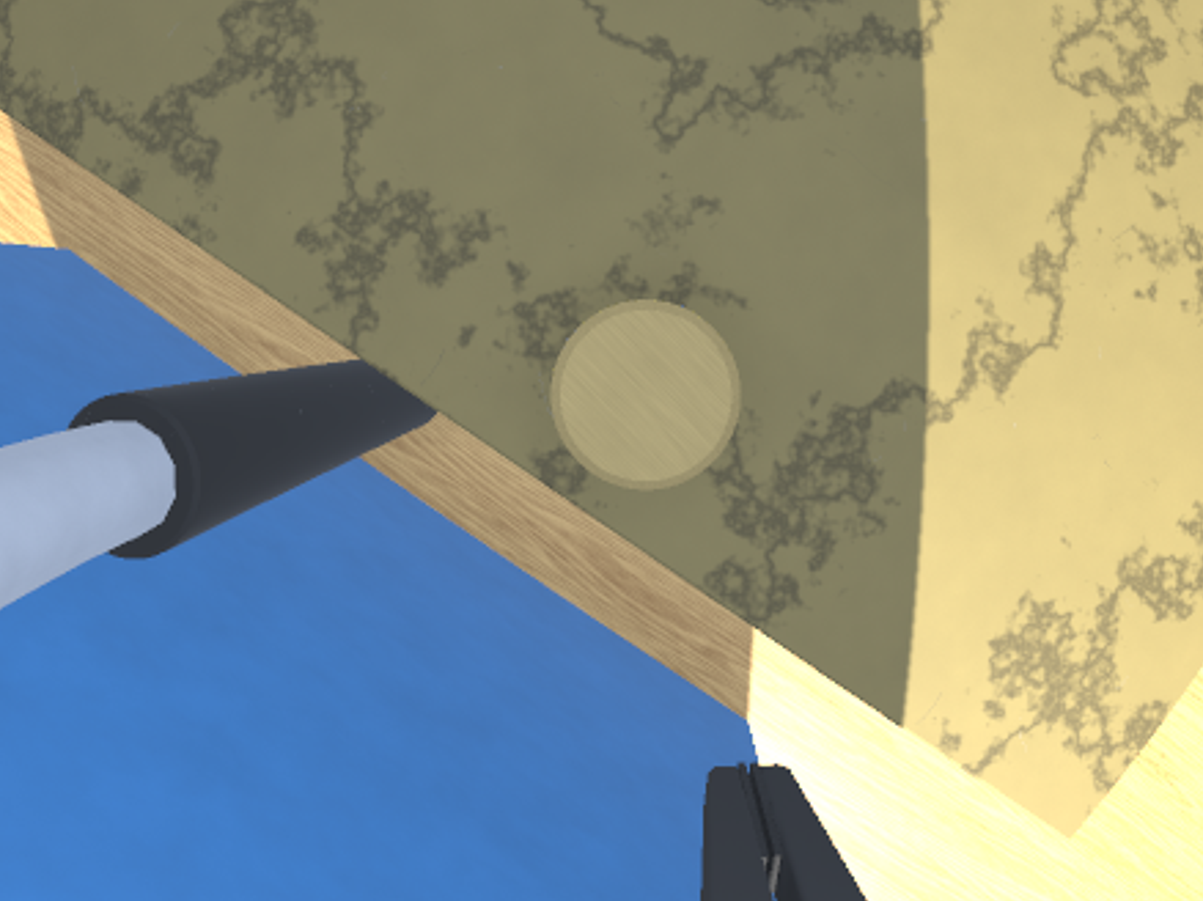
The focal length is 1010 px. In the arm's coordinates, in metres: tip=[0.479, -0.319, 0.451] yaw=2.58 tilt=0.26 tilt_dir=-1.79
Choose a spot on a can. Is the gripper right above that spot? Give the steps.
Can: at (646, 394)
Spot straight below the gripper: (669, 462)
Offset right in the image: about -0.013 m
Offset up in the image: about 0.041 m
Image right, in the arm's axes = (cos(yaw), sin(yaw)) = (cos(2.58), sin(2.58)) = (-0.846, 0.533)
Image up, in the arm's axes = (-sin(yaw), cos(yaw)) = (-0.533, -0.846)
Move = offset right * image right + offset up * image up = -0.013 * (-0.846, 0.533) + 0.041 * (-0.533, -0.846) = (-0.011, -0.042) m
New position = tip + move = (0.479, -0.319) + (-0.011, -0.042) = (0.468, -0.361) m
Length of the move = sqrt((-0.011)^2 + (-0.042)^2) = 0.043 m
Lined up (within 0.02 m)? 0.043 >= 0.02, so no
